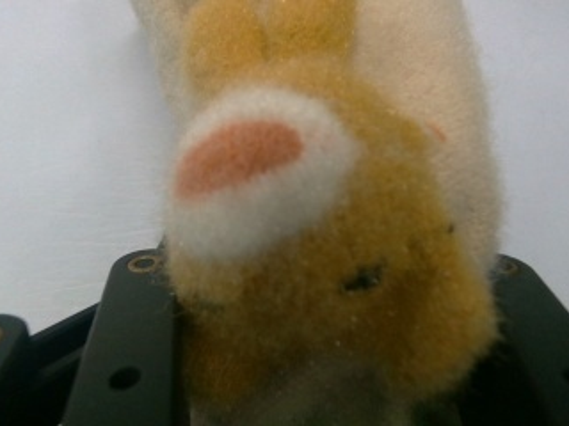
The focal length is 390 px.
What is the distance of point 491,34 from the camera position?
132 mm

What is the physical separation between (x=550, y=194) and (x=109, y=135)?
0.138 m

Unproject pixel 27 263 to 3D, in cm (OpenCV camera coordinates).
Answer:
(-7.5, 1.5, 11.0)

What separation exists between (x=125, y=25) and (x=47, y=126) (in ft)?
0.142

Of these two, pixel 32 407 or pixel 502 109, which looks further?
pixel 502 109

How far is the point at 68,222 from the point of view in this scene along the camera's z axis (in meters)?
0.114

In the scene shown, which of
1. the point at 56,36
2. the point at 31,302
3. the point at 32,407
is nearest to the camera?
the point at 32,407

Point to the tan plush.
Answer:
[255,160]

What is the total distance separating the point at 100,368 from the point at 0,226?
3.34 inches

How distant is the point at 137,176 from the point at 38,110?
0.134 feet

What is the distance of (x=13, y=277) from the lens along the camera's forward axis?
10.9 cm

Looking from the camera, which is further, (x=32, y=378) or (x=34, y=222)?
(x=34, y=222)

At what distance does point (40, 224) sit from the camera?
0.371 ft

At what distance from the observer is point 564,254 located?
11.6 cm

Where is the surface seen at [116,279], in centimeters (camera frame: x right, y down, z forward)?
(-3.3, 1.3, 7.5)

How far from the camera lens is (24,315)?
107 millimetres

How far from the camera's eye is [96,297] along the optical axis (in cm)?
10.9

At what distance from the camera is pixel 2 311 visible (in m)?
0.107
